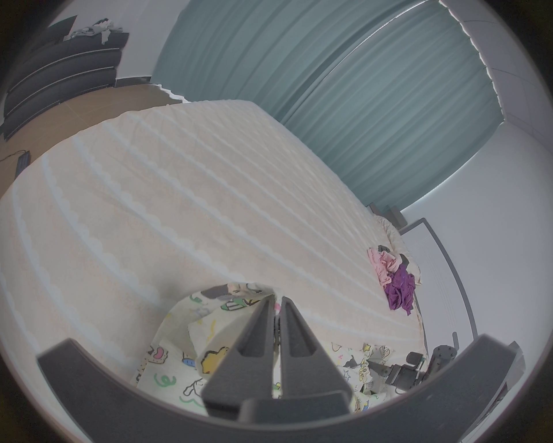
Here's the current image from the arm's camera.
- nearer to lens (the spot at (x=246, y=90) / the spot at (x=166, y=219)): spot at (x=166, y=219)
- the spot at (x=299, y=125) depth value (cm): 121.7
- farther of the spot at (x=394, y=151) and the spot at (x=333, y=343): spot at (x=394, y=151)
